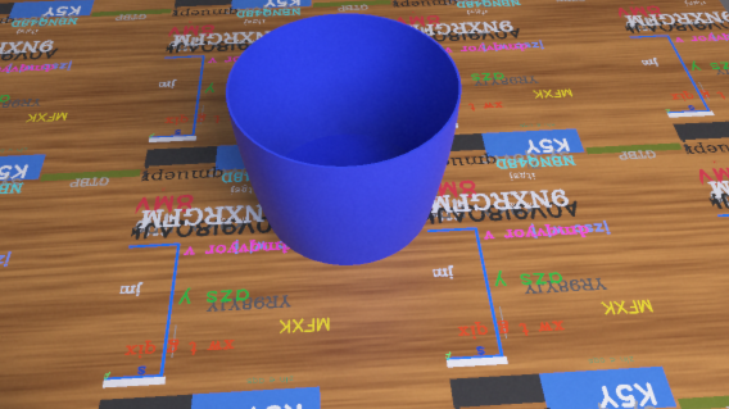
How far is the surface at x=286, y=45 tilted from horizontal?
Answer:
87°.
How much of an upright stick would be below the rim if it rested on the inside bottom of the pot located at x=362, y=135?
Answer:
7.5 centimetres.
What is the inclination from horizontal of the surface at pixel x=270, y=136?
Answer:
81°.
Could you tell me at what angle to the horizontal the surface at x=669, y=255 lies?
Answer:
0°.
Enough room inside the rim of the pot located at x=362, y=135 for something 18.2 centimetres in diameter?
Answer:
Nope.
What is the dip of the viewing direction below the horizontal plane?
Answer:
50°.
